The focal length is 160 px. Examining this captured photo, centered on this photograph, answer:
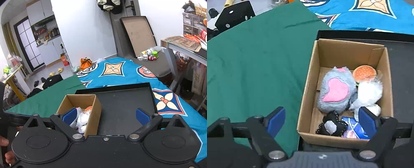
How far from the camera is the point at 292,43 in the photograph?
46.6cm

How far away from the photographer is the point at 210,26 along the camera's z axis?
4.183ft

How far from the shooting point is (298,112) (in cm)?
35.4

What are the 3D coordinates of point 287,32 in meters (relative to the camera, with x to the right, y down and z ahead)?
(-0.079, -0.173, 0.497)

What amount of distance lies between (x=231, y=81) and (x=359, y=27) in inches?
17.18

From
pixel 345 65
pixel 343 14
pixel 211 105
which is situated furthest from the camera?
pixel 343 14

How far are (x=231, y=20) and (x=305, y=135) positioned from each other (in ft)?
3.608

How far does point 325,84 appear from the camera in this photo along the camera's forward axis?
0.285 metres

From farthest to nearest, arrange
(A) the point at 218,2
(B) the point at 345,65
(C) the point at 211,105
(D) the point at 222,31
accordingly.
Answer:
(A) the point at 218,2
(D) the point at 222,31
(C) the point at 211,105
(B) the point at 345,65

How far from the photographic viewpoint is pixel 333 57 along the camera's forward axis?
1.132 ft

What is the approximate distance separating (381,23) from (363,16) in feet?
0.233

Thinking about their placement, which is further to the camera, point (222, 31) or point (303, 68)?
point (222, 31)

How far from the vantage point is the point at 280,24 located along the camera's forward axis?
0.525m

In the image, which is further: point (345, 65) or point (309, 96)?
point (345, 65)

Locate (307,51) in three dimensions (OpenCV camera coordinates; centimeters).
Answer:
(-1.0, -9.4, 44.3)

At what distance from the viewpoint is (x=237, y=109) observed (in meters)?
0.380

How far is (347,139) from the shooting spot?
211 mm

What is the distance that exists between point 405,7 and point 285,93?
561mm

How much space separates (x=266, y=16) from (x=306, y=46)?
248 mm

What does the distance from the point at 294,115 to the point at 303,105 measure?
116 mm

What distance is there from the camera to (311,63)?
0.285 meters

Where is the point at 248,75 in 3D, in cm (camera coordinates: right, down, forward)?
(-18.2, -2.2, 43.1)

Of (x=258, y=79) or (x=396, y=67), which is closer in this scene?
(x=396, y=67)
